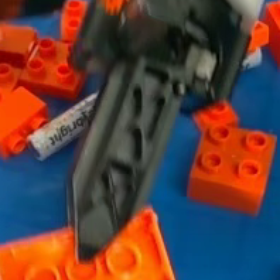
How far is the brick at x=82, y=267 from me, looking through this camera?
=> 17.6 centimeters
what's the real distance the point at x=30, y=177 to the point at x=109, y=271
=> 8.9 centimeters
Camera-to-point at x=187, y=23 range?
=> 17.8 centimeters
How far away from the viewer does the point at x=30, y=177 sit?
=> 25.2 centimeters
